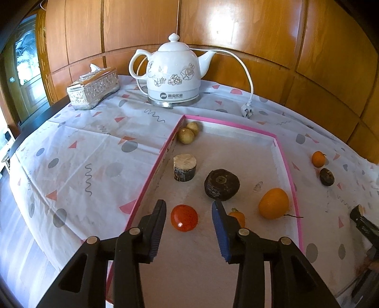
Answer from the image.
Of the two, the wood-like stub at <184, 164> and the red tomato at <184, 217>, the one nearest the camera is the red tomato.
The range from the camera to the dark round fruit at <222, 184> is 16.5 cm.
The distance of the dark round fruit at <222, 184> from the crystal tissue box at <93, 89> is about 45.3 cm.
